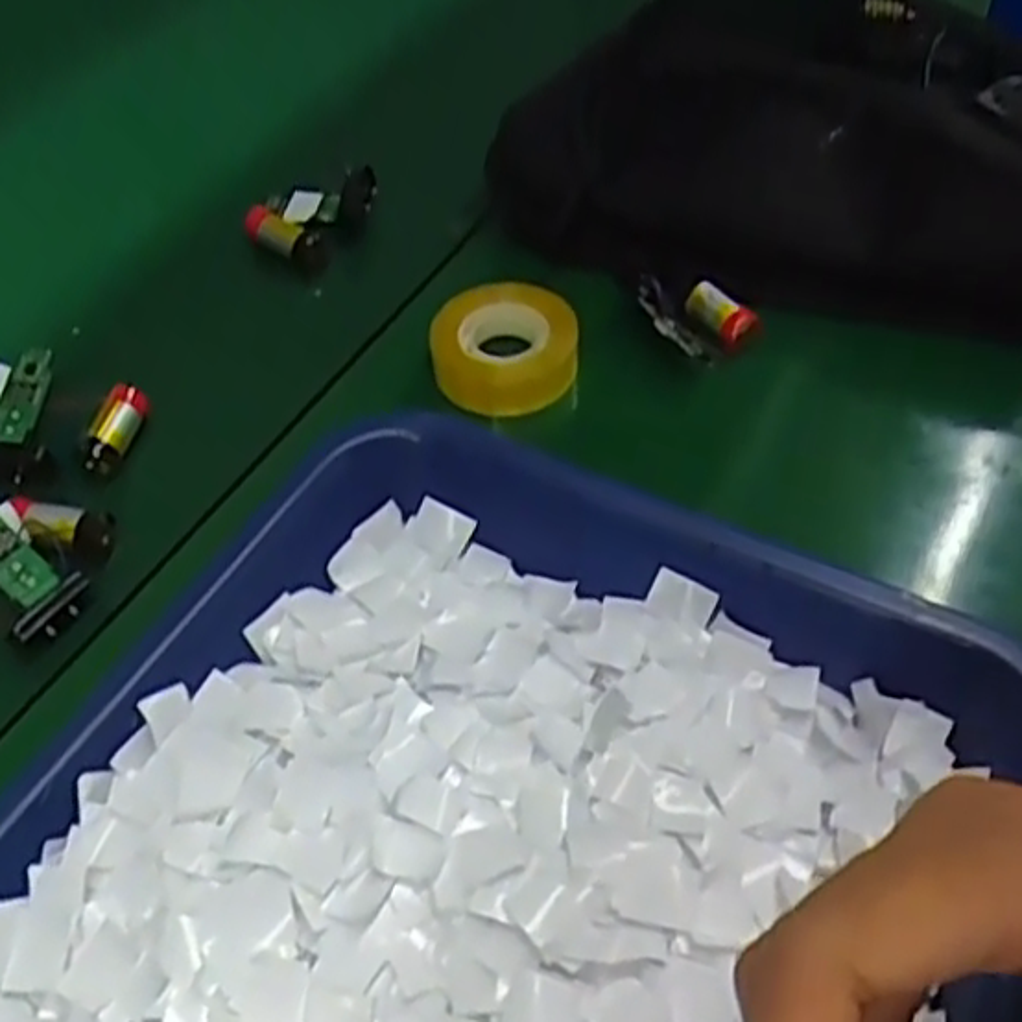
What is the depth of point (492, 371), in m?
0.417
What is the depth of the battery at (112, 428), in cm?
40.8
